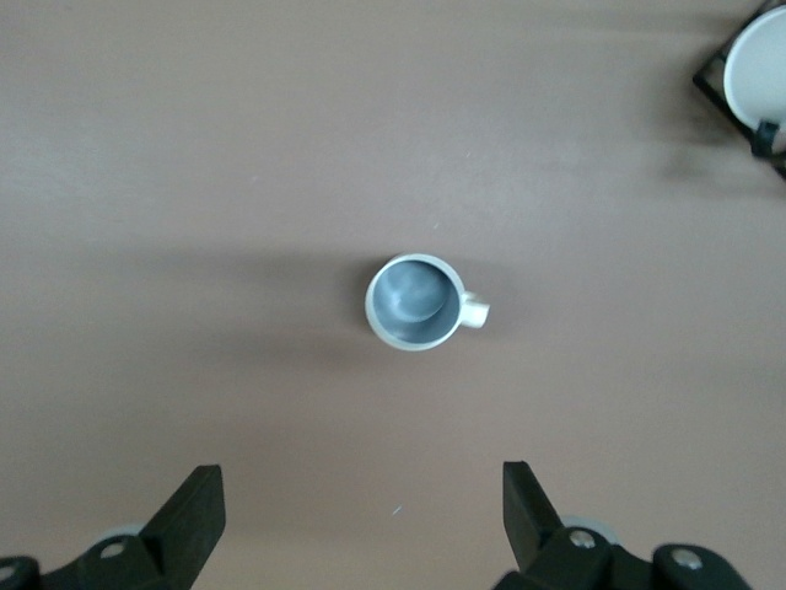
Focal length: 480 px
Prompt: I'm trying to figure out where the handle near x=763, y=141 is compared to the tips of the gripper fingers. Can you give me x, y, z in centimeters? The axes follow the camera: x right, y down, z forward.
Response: 31.4, -18.8, 22.4

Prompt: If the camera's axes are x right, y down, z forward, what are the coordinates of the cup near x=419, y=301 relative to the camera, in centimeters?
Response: 2.4, 0.5, 49.6

